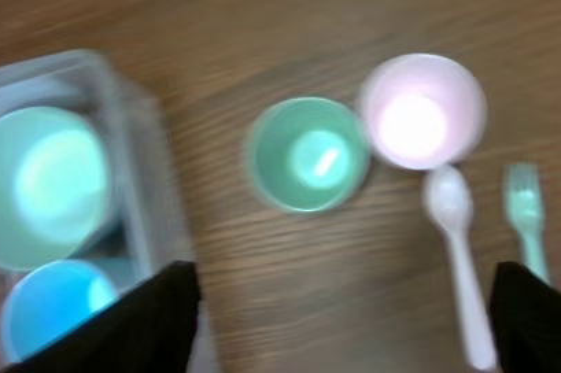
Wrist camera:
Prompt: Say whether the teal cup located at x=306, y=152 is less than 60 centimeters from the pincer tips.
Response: Yes.

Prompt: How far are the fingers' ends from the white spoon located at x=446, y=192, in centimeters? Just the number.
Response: 27.2

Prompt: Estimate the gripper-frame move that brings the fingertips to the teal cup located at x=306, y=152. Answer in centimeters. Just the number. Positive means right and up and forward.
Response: -2.8, -10.6, 25.9

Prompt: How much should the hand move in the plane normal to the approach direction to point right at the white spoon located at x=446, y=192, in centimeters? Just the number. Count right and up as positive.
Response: 8.5, -12.4

